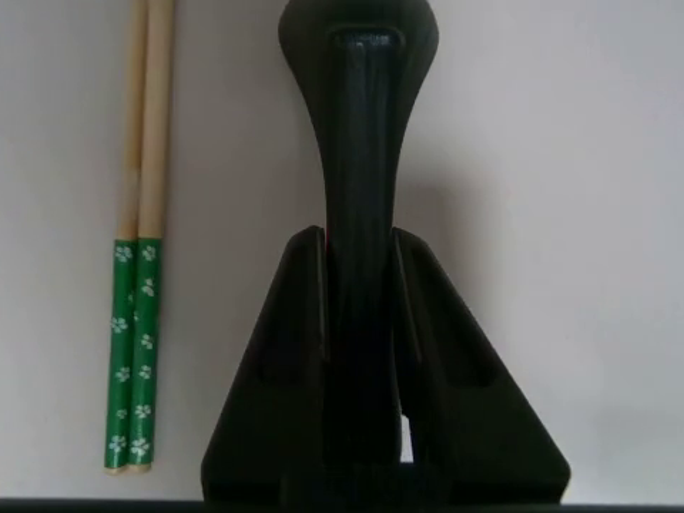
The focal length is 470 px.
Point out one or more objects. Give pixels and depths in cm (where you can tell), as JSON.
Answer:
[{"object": "pale drawer floor", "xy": [607, 214], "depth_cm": 16.5}, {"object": "black spoon", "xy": [356, 86]}]

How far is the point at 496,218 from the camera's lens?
0.17m

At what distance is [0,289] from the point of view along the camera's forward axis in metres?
0.15

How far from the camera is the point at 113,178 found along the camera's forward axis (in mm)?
157

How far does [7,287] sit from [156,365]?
59 mm

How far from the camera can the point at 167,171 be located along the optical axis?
0.515 feet

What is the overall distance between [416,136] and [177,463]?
5.58 inches

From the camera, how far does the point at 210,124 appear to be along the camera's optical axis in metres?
0.16

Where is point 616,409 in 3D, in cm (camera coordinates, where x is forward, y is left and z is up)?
(17.2, -9.9, -5.5)

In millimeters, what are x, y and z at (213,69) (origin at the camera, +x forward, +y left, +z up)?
(158, 45, 65)

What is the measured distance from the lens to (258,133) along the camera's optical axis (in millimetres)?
161

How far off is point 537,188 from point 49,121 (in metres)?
0.17

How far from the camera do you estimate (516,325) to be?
170mm

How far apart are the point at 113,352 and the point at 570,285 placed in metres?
0.16

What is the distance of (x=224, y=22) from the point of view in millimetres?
156
